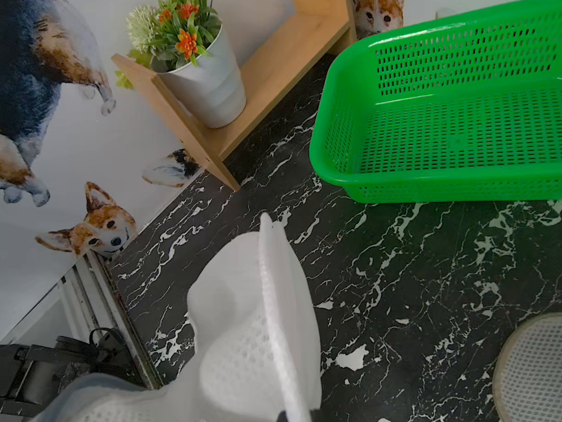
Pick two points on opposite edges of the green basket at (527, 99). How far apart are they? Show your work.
Actual size ≈ 26.1 cm
Edges: (479, 10), (519, 199)
Apparent size = sqrt((519 - 479)^2 + (199 - 10)^2) = 193 px
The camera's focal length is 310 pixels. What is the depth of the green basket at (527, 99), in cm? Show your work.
Distance from the camera = focal length * actual size / apparent size = 310 * 26.1 / 193 = 41.9 cm
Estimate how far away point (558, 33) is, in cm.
41.3
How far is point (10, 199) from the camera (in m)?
0.515
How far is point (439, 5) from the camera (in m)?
0.539
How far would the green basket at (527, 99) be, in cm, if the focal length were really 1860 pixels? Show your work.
Distance from the camera = focal length * actual size / apparent size = 1860 * 26.1 / 193 = 251.5 cm
